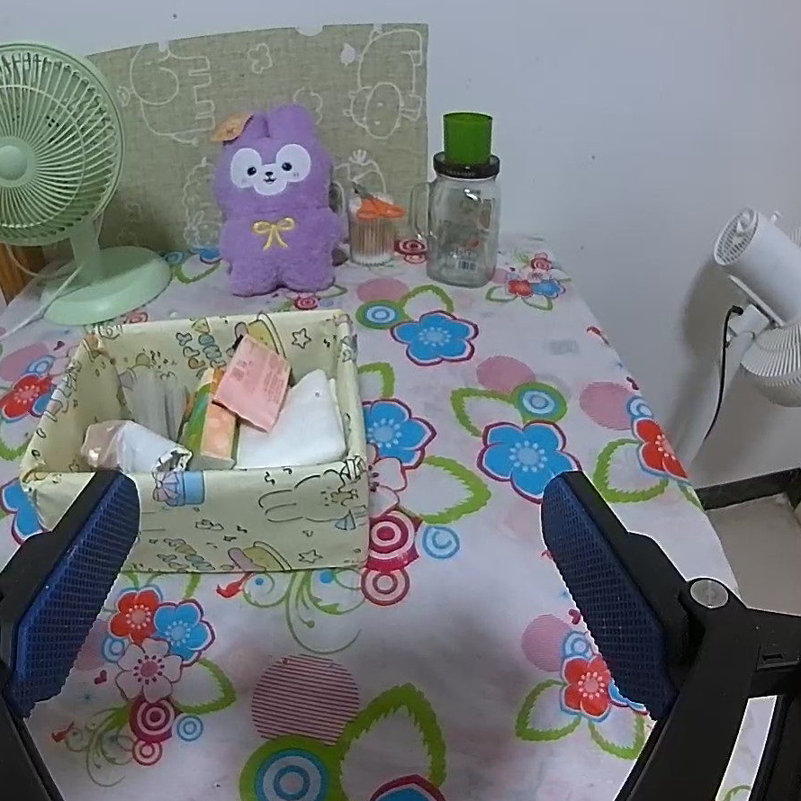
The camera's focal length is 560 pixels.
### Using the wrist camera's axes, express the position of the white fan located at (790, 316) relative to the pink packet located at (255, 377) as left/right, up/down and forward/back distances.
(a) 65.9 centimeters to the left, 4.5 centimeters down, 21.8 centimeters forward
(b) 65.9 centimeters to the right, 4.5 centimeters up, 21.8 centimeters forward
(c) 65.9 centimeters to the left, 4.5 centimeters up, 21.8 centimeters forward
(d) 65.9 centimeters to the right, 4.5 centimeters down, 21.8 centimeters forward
b

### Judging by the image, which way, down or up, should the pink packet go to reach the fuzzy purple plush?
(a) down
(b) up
b

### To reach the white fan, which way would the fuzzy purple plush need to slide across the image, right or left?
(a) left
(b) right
b

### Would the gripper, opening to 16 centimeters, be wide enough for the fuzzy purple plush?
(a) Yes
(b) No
a

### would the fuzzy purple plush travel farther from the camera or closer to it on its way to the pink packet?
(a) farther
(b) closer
b

